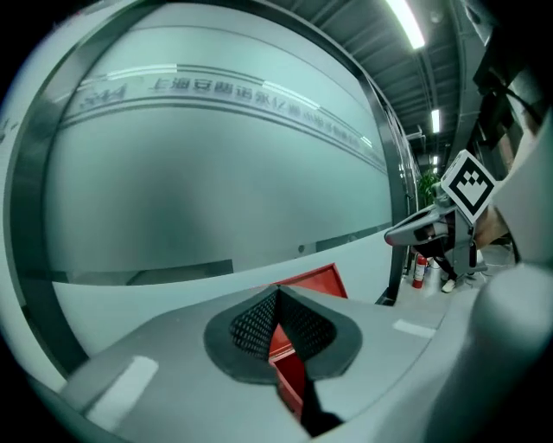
Prompt: Compare the depth of the spot at pixel x=335, y=173 and the spot at pixel x=379, y=300; which is closer to the camera?
Response: The spot at pixel x=335, y=173.

Prompt: Compare the depth of the spot at pixel x=202, y=219 and the spot at pixel x=277, y=192; which is closer to the camera?
Response: The spot at pixel x=202, y=219.

Prompt: Compare the depth of the spot at pixel x=219, y=228 and the spot at pixel x=269, y=178; which is closer to the camera?
Response: The spot at pixel x=219, y=228.

